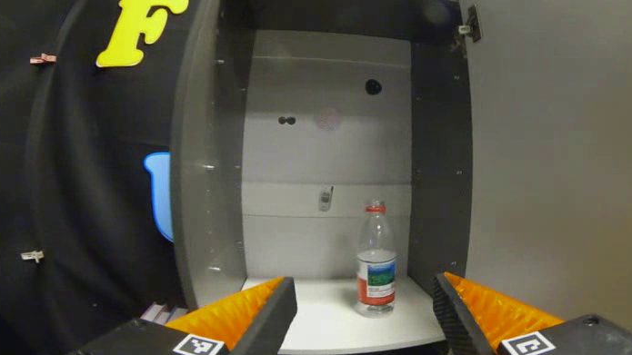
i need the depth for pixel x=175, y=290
The camera is 73.4 cm from pixel x=175, y=290.
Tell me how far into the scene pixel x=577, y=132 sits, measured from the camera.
Roughly 16.5 cm from the viewpoint.
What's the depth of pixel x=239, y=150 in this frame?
Around 56.0 cm.
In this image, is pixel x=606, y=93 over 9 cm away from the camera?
yes
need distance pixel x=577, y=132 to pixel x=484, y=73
Best guess: 17.3 cm.
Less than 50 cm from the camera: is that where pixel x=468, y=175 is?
yes
